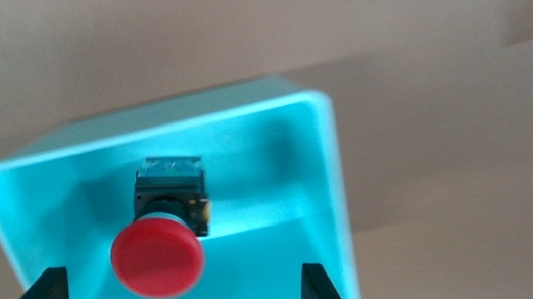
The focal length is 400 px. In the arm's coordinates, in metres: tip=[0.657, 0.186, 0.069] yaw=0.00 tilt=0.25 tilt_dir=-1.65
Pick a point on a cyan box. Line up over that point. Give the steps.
Cyan box: at (312, 172)
Spot straight below the gripper: (187, 275)
Gap right in the image: about 0.059 m
Gap up in the image: about 0.029 m
Image right, in the arm's axes = (cos(yaw), sin(yaw)) = (cos(0.00), sin(0.00)) = (1.000, 0.000)
Image up, in the arm's axes = (-sin(yaw), cos(yaw)) = (0.000, 1.000)
Move = gap right * image right + gap up * image up = 0.059 * (1.000, 0.000) + 0.029 * (0.000, 1.000) = (0.059, 0.029) m
Target = tip + move = (0.657, 0.186) + (0.059, 0.029) = (0.716, 0.215) m
Length of the move = sqrt(0.059^2 + 0.029^2) = 0.066 m
Lined up already (within 0.02 m)? 0.066 >= 0.02, so no
